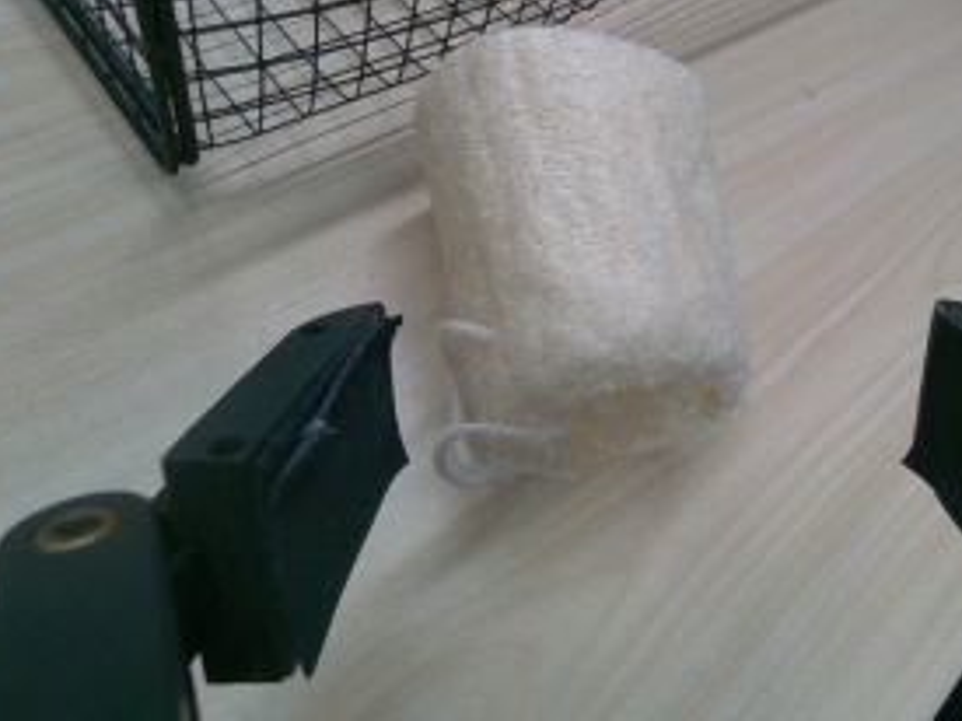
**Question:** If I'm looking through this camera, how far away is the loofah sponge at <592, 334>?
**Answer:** 129 millimetres

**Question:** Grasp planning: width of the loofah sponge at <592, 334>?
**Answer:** 56 millimetres

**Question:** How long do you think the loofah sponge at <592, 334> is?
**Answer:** 84 millimetres

